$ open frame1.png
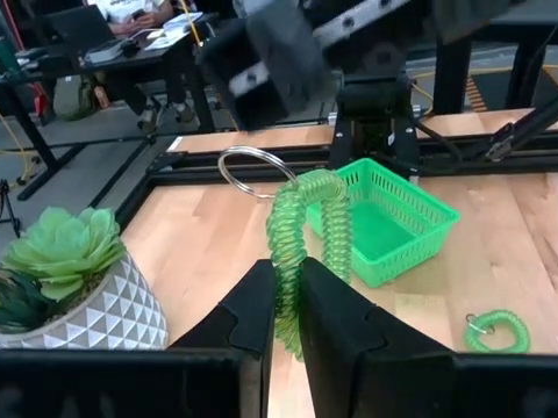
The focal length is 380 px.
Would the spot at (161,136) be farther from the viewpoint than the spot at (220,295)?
Yes

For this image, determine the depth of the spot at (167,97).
287.4cm

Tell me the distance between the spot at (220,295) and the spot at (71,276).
18.4cm

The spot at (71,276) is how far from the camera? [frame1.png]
27.8cm

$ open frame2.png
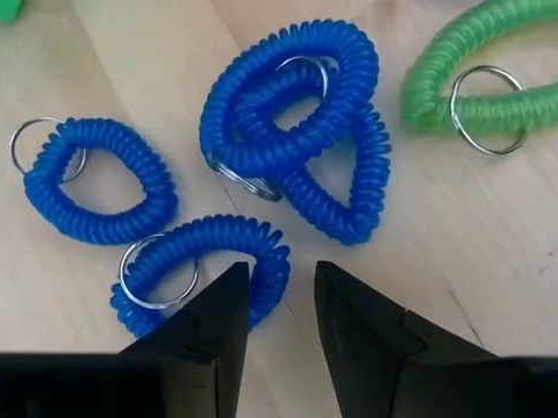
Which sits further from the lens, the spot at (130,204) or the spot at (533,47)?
The spot at (130,204)

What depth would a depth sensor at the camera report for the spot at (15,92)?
14.7cm

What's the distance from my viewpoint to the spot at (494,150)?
10.5cm

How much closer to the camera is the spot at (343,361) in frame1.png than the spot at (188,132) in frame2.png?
6.0cm

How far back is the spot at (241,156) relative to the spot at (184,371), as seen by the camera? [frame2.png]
7.1cm

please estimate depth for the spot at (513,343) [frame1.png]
33.2cm

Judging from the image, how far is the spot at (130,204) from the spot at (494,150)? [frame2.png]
11.3cm

